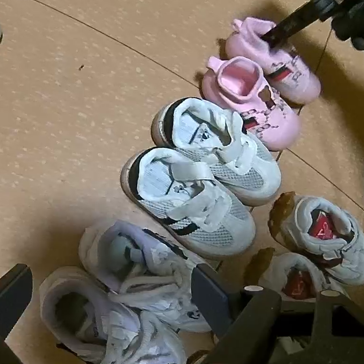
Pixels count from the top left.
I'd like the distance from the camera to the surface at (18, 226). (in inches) 13.9 inches
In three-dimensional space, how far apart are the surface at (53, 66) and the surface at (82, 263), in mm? 242 millimeters
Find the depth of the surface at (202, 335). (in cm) 36.7 centimeters
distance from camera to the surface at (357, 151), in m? 0.467 meters
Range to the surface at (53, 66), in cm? 40.0 centimeters
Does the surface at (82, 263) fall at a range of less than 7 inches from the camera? No
